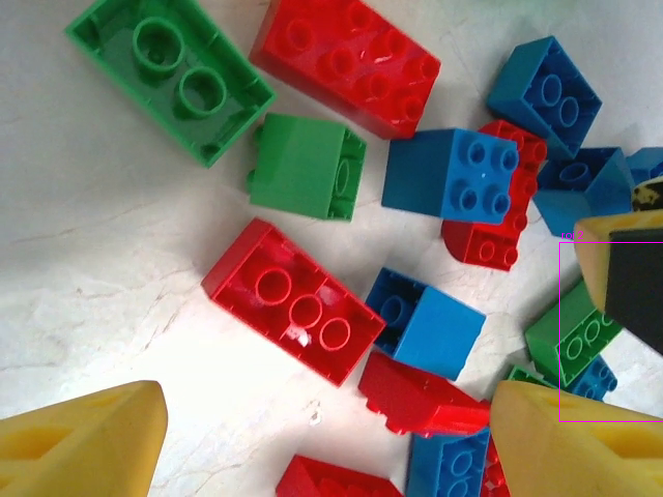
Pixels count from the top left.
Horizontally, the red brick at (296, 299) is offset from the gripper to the left.
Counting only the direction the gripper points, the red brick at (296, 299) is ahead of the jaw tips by 53 mm.
